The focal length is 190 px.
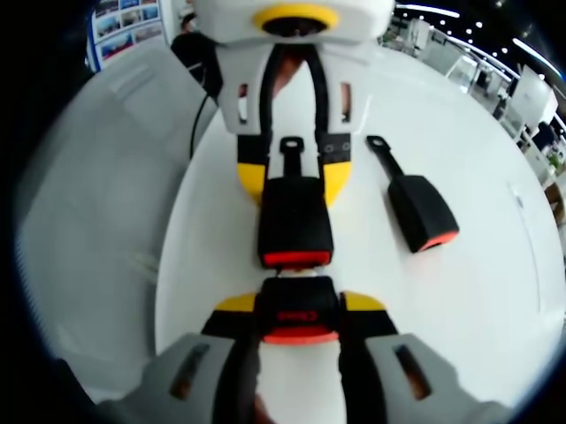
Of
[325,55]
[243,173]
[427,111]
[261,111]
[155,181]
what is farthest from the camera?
[427,111]

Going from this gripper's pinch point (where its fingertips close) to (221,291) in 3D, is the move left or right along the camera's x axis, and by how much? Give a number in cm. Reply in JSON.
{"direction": "left", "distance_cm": 5.7}

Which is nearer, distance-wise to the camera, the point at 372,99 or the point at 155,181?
the point at 155,181

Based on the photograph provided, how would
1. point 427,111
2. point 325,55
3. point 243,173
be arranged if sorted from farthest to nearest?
1. point 427,111
2. point 243,173
3. point 325,55

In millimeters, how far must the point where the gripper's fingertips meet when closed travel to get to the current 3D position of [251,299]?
43

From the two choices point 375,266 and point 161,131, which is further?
point 161,131

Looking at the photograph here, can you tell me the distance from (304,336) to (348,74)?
155mm

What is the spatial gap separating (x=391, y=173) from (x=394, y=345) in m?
0.172

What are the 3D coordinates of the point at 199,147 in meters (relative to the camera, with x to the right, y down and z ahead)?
(-0.120, -0.088, 0.216)

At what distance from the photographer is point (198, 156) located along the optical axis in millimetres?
206

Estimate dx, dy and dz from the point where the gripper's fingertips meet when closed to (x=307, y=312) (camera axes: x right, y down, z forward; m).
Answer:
(0.006, -0.006, -0.029)

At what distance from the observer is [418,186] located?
0.139m

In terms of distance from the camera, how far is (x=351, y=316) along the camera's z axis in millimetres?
78

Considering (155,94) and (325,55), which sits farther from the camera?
(155,94)

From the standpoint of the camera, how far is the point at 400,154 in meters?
0.199

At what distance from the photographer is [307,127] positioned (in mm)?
225

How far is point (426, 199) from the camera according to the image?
0.130 m

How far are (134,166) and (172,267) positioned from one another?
0.370 feet

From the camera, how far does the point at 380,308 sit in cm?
7.9

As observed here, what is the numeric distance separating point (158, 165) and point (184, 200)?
0.202ft

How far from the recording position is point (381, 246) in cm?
14.2

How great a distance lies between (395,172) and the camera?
17.4 cm

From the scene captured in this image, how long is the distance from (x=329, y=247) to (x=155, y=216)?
0.599 ft

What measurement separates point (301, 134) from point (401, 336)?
0.729 ft

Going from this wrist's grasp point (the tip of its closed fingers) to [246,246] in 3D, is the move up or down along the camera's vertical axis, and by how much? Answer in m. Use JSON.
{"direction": "up", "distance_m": 0.036}

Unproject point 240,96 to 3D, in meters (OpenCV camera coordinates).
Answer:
(-0.031, -0.074, 0.097)

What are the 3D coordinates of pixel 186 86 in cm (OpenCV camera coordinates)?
(-16.2, -20.0, 20.5)
